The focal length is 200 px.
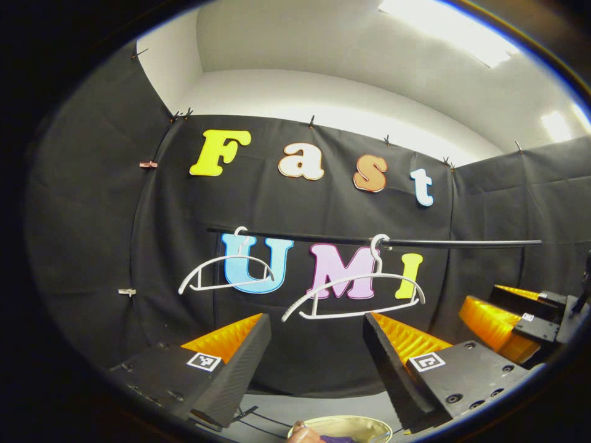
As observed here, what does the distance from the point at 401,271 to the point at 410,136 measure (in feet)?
4.22

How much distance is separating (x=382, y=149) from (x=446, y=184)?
1.452ft

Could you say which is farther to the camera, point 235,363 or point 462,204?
point 462,204

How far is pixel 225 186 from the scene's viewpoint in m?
0.93

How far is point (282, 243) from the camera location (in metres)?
0.88

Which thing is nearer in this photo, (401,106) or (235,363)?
(235,363)

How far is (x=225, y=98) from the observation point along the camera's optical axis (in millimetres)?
1292

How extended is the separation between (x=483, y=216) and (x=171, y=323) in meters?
1.68

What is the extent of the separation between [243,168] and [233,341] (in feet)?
3.19

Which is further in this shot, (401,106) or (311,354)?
(401,106)

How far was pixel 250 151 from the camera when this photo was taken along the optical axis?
3.221ft

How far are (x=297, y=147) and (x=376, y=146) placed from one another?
47.0 cm

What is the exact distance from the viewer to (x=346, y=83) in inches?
58.15

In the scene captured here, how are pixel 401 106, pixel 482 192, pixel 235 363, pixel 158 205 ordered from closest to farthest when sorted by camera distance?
pixel 235 363
pixel 482 192
pixel 158 205
pixel 401 106

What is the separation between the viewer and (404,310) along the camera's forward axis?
811mm

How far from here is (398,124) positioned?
1.34 metres

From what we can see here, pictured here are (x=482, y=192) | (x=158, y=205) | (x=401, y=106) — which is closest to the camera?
(x=482, y=192)

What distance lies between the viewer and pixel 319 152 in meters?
0.99

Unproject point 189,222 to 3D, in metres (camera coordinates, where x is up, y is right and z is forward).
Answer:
(-0.004, -0.531, 0.888)

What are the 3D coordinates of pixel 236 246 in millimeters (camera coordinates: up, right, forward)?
(-127, -272, 861)

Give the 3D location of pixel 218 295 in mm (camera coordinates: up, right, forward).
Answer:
(-389, -373, 823)

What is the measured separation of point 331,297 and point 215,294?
0.55 meters

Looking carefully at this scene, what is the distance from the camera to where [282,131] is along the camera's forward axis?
1.03 meters
